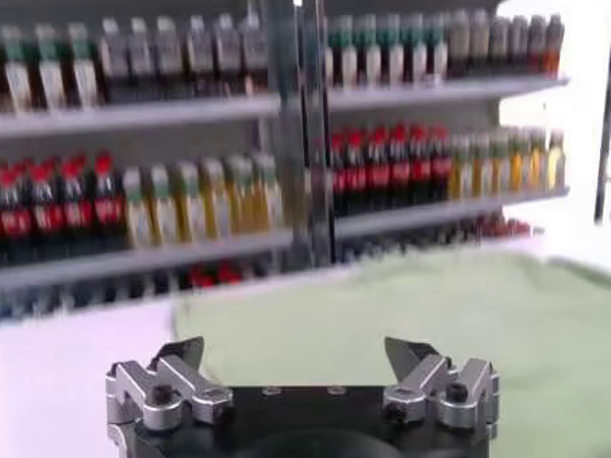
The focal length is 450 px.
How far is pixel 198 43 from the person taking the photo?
0.915 meters

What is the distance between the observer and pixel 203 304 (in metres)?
0.498

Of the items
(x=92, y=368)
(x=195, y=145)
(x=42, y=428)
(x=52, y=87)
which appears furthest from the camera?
(x=195, y=145)

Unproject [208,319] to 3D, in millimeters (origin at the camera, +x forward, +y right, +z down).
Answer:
(466, -103, 96)

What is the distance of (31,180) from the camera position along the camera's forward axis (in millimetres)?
824

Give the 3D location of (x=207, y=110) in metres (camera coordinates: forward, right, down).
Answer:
(0.886, -0.198, -0.238)

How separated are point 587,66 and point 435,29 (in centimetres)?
132.4

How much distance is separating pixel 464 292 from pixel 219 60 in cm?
70.6

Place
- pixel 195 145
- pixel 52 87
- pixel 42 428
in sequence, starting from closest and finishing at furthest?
pixel 42 428, pixel 52 87, pixel 195 145

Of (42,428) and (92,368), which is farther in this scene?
(92,368)

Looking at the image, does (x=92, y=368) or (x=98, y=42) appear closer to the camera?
(x=92, y=368)

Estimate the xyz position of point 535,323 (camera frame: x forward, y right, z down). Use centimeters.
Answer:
(43.9, 21.8, 9.0)

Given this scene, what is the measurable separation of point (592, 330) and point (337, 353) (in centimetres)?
23.4

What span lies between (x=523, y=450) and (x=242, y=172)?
786 mm

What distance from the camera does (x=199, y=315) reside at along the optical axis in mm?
475

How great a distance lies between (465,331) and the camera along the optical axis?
431 mm

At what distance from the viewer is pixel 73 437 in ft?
1.021

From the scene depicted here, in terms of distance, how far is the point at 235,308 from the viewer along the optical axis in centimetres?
48.8

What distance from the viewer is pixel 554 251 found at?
23.88 inches

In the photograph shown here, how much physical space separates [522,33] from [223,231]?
3.053 ft

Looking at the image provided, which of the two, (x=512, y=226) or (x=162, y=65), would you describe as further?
(x=512, y=226)

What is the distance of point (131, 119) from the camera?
836 millimetres

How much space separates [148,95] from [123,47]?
0.099 meters
